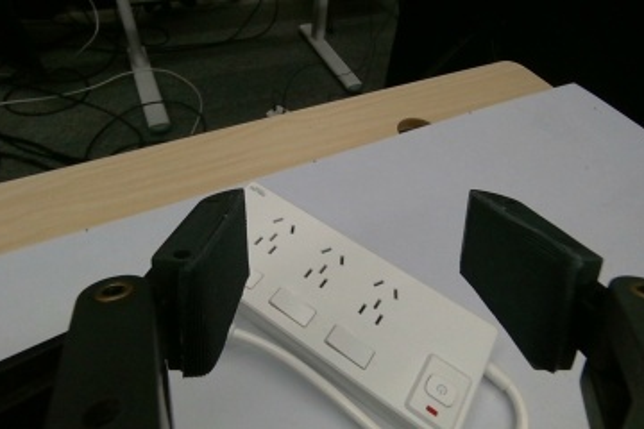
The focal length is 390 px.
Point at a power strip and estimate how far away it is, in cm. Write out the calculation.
Location: (389, 338)
Edge pixels: (315, 368), (381, 260)
Size in the image = sqrt((381 - 315)^2 + (368 - 260)^2) = 127 px
Physical size ≈ 8.6 cm
Depth = focal length * physical size / size in the image = 390 * 8.6 / 127 = 26.4 cm
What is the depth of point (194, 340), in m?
0.074
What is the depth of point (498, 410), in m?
0.246
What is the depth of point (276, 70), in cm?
155.1
